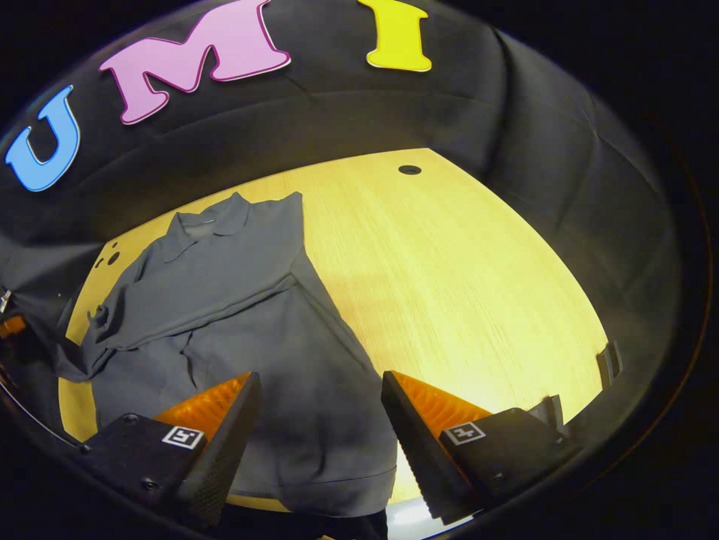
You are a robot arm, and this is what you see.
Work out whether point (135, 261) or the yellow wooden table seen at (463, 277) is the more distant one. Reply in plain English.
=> That would be point (135, 261).
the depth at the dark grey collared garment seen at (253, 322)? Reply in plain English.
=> It's about 0.283 meters away.
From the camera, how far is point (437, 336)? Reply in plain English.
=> I'd say 0.262 meters.
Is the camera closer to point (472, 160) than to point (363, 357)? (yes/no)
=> No
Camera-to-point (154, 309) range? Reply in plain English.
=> About 0.282 meters from the camera.
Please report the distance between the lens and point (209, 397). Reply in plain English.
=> 0.090 meters.
